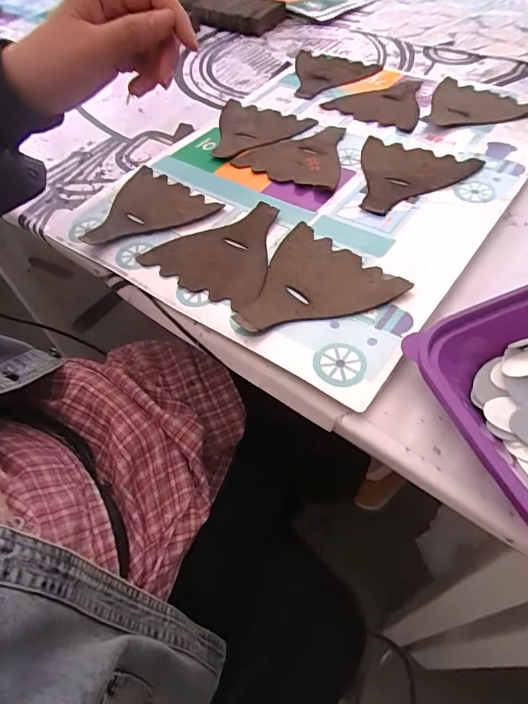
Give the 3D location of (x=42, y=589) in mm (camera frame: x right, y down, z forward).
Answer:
(-125, 134, 247)

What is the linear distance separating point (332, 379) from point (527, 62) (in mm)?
597

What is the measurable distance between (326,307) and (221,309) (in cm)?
9.1

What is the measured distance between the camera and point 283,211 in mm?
449

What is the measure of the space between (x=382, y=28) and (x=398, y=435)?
72.4 centimetres

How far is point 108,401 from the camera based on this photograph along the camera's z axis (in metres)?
0.439

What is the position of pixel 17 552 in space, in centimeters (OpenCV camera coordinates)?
(-13.4, 10.9, 23.9)

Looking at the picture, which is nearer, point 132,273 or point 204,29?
point 132,273

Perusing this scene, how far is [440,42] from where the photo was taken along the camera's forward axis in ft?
2.178

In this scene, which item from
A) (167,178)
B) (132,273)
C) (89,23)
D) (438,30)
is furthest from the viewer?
(438,30)

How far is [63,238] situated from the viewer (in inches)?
18.04

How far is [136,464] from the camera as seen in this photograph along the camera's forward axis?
1.396 ft

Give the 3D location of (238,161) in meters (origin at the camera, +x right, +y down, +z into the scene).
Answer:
(-0.030, -0.222, 0.511)

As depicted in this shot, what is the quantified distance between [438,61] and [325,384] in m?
0.587

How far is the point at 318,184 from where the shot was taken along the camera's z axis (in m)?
0.471

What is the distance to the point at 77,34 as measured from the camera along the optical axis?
0.942 ft

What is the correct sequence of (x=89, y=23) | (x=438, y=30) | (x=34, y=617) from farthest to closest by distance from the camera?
(x=438, y=30) > (x=89, y=23) > (x=34, y=617)

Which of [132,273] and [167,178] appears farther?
[167,178]

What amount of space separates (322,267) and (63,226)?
28.3 cm

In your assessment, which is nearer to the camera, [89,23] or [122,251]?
[89,23]

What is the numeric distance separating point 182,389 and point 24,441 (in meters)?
0.156

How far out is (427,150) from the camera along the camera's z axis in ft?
1.636

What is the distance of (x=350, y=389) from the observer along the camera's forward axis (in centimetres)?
31.8
